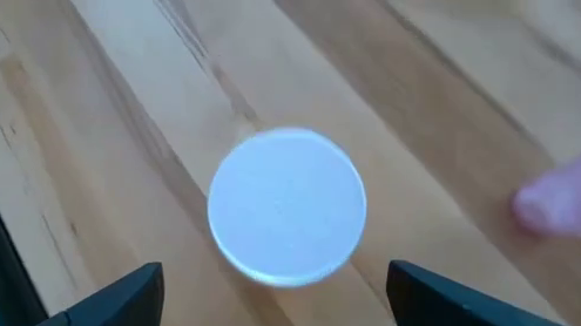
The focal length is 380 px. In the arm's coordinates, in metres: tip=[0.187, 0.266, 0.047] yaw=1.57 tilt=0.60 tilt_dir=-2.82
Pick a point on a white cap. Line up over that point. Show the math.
White cap: pixel (288, 203)
Spot straight below the gripper: (281, 276)
Error right in the picture ≈ 0.003 m
Error up in the picture ≈ 0.020 m
Picture right, in the arm's axes = (cos(yaw), sin(yaw)) = (cos(1.57), sin(1.57)) = (0.001, 1.000)
Picture up, in the arm's axes = (-sin(yaw), cos(yaw)) = (-1.000, 0.001)
Move = error right × picture right + error up × picture up = 0.003 × (0.001, 1.000) + 0.020 × (-1.000, 0.001) = (-0.020, 0.003) m
New position = tip + move = (0.187, 0.266) + (-0.020, 0.003) = (0.167, 0.269) m
Length of the move = √((-0.020)² + 0.003²) = 0.02022 m
Lined up to begin with (within 0.02 m)? 0.02022 ≥ 0.02, so no
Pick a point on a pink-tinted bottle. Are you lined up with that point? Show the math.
Pink-tinted bottle: pixel (561, 204)
Spot straight below the gripper: (281, 276)
Error right in the picture ≈ 0.103 m
Error up in the picture ≈ 0.029 m
Picture right, in the arm's axes = (cos(yaw), sin(yaw)) = (cos(1.57), sin(1.57)) = (0.001, 1.000)
Picture up, in the arm's axes = (-sin(yaw), cos(yaw)) = (-1.000, 0.001)
Move = error right × picture right + error up × picture up = 0.103 × (0.001, 1.000) + 0.029 × (-1.000, 0.001) = (-0.029, 0.103) m
New position = tip + move = (0.187, 0.266) + (-0.029, 0.103) = (0.158, 0.369) m
Length of the move = √((-0.029)² + 0.103²) = 0.107 m
Lined up (within 0.02 m)? 0.107 ≥ 0.02, so no
